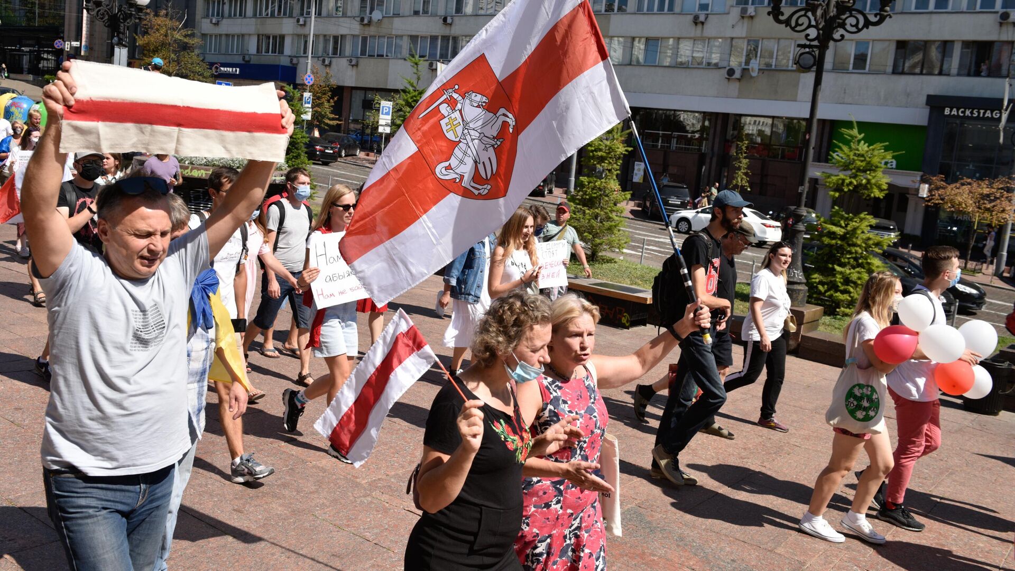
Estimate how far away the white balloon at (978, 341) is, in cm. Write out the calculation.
Edges: (959, 326), (996, 347)
True size: about 29.0 cm
Apparent size = sqrt((996 - 959)^2 + (347 - 326)^2) = 43 px
Focal length: about 910 px
Distance from the camera = focal length * true size / apparent size = 910 * 29.0 / 43 = 613.7 cm
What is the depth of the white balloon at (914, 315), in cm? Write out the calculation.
Edges: (897, 312), (936, 312)
True size: about 25.5 cm
Apparent size = 936 - 897 = 39 px
Distance from the camera = focal length * true size / apparent size = 910 * 25.5 / 39 = 595.0 cm
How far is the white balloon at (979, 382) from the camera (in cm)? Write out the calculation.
Edges: (981, 365), (970, 398)
True size: about 24.2 cm
Apparent size = sqrt((981 - 970)^2 + (398 - 365)^2) = 35 px
Distance from the camera = focal length * true size / apparent size = 910 * 24.2 / 35 = 629.2 cm
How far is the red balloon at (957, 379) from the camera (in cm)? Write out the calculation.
Edges: (934, 377), (975, 377)
True size: about 27.0 cm
Apparent size = 975 - 934 = 41 px
Distance from the camera = focal length * true size / apparent size = 910 * 27.0 / 41 = 599.3 cm
